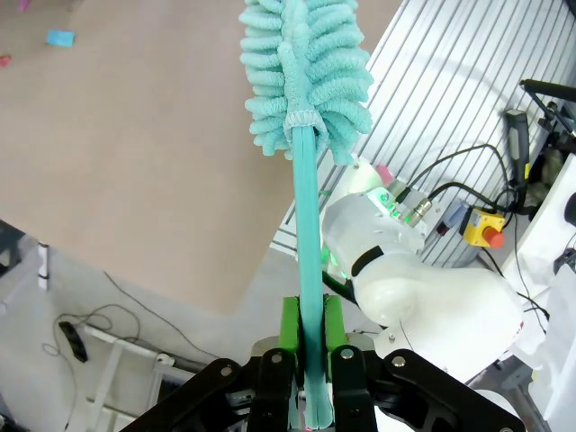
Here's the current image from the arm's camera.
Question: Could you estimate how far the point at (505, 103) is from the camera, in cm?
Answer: Somewhere near 55.2 cm.

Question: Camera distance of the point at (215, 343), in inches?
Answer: Depth: 69.0 in.

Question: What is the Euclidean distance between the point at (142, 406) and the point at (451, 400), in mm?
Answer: I'd say 2696 mm.

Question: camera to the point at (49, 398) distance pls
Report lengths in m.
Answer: The point at (49, 398) sits about 2.069 m away.

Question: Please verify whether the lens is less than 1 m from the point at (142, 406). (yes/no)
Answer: No.

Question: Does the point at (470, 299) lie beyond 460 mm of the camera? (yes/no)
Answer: No.

